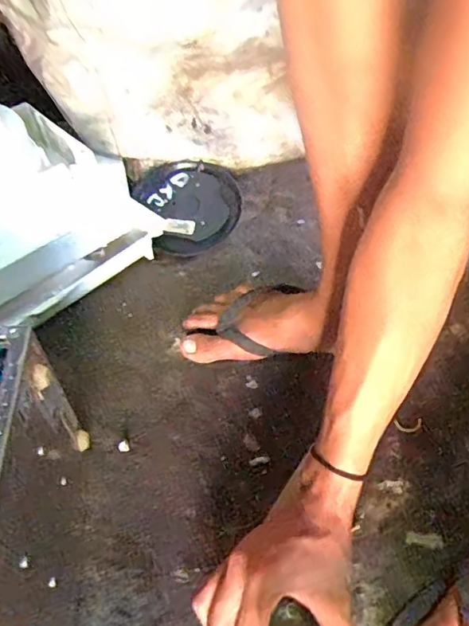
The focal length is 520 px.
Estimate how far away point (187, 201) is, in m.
0.715
